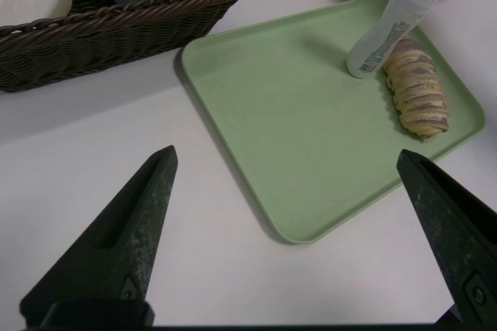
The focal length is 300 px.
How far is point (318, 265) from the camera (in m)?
0.304
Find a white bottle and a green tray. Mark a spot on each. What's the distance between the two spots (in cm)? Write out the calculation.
White bottle: at (381, 41), depth: about 34.9 cm
Green tray: at (294, 137), depth: about 34.9 cm
Difference in the image plane: about 15.4 cm
Depth difference = 34.9 - 34.9 = 0.0 cm
Distance = sqrt(difference in the image plane^2 + depth difference^2) = sqrt(15.4^2 + 0.0^2) = 15.4 cm
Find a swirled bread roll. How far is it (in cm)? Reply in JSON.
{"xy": [416, 88], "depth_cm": 37.6}
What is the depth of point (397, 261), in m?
0.327
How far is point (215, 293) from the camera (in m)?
0.270
